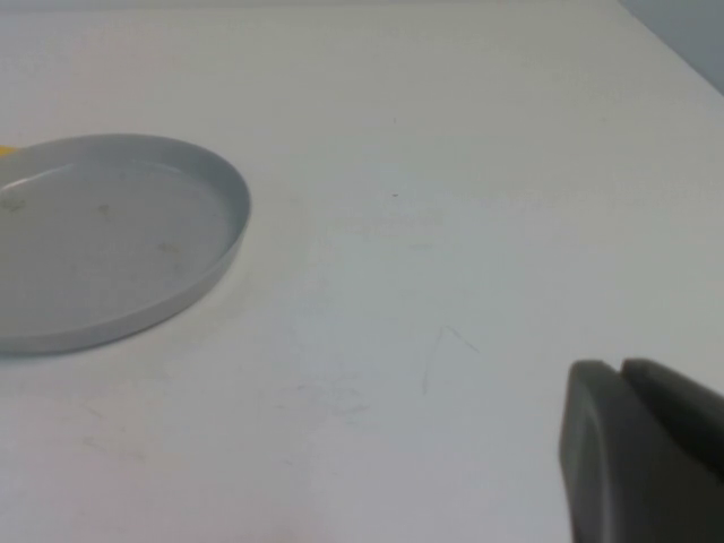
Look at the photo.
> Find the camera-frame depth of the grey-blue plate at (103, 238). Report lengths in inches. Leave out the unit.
15.6
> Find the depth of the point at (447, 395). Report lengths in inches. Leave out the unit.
12.1
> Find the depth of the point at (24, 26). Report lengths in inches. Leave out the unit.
27.1
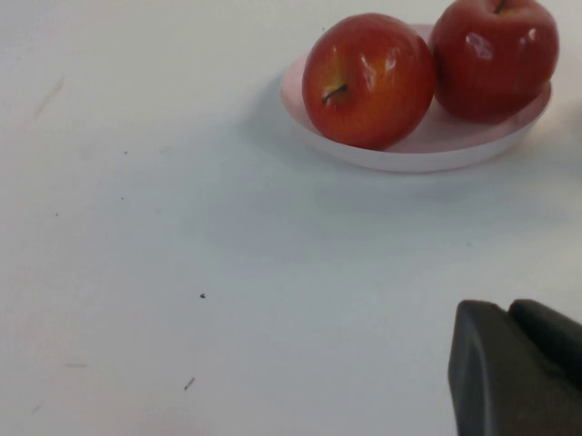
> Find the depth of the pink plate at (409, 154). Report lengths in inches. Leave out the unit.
12.6
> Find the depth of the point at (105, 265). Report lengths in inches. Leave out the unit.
12.3
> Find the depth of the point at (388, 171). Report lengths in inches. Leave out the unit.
13.7
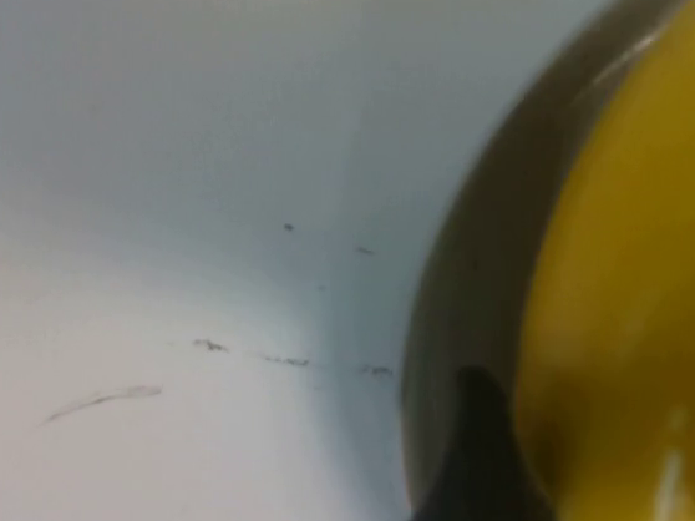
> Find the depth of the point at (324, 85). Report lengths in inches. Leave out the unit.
5.9
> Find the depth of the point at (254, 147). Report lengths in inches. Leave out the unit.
6.0
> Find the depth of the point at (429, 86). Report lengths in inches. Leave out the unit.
5.9
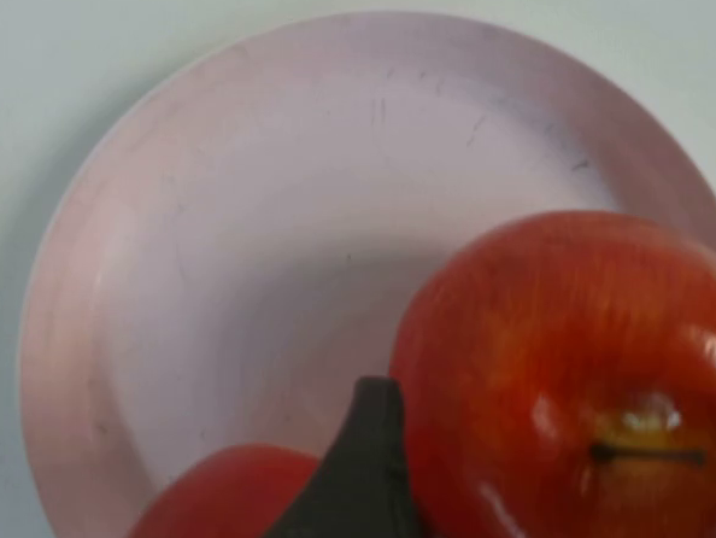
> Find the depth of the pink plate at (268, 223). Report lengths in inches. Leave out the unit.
8.1
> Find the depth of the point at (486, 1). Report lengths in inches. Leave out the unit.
8.3
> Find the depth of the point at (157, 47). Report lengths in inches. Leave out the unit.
8.6
